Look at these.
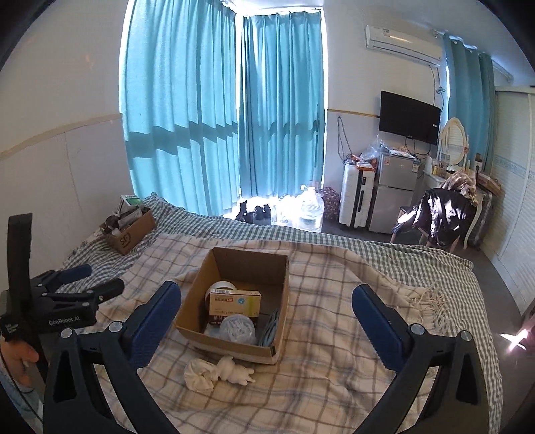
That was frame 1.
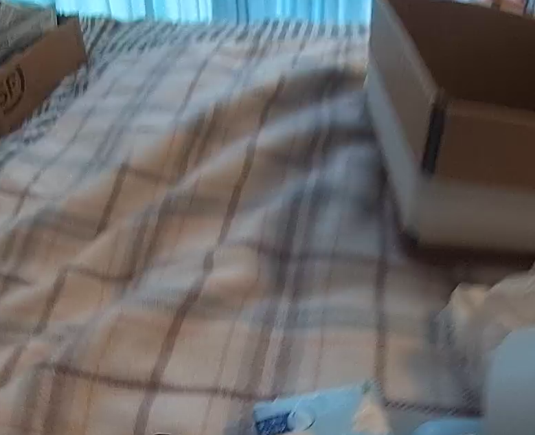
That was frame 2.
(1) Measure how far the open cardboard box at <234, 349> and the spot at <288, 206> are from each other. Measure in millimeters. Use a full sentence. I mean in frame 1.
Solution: Going straight from the open cardboard box at <234, 349> to the spot at <288, 206> covers 1800 mm.
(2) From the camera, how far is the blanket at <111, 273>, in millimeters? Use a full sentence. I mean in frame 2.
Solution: From where the picture was taken, the blanket at <111, 273> is about 238 mm away.
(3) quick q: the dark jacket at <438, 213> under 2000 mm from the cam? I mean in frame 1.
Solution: yes
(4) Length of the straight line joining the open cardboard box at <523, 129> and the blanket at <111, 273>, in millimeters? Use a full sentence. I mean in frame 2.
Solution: A string stretched from the open cardboard box at <523, 129> to the blanket at <111, 273> would measure 231 mm.
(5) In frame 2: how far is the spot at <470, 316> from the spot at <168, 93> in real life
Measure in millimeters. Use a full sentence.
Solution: The 3D distance between the spot at <168, 93> and the spot at <470, 316> comes to 355 mm.
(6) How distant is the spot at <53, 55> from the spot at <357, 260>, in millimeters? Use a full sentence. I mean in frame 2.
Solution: The segment joining the spot at <357, 260> and the spot at <53, 55> has a length of 521 mm.
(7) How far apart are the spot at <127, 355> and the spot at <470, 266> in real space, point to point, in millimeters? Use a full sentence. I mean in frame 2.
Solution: The spot at <127, 355> and the spot at <470, 266> sit about 200 mm from each other.
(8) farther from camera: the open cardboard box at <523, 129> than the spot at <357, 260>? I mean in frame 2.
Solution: no
